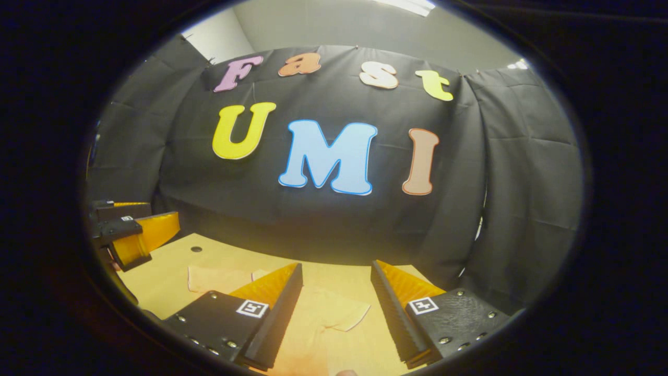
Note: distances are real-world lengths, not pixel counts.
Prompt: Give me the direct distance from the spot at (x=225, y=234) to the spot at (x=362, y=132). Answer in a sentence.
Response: As the crow flies, the spot at (x=225, y=234) to the spot at (x=362, y=132) is 79.1 centimeters.

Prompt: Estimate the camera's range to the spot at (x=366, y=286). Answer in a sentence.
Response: From the viewpoint of this photo, the spot at (x=366, y=286) is 51.6 centimeters away.

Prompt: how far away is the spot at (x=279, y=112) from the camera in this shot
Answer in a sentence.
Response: From where the picture was taken, the spot at (x=279, y=112) is about 61.7 centimeters away.

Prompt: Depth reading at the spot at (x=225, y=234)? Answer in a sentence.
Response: From the viewpoint of this photo, the spot at (x=225, y=234) is 63.9 centimeters away.

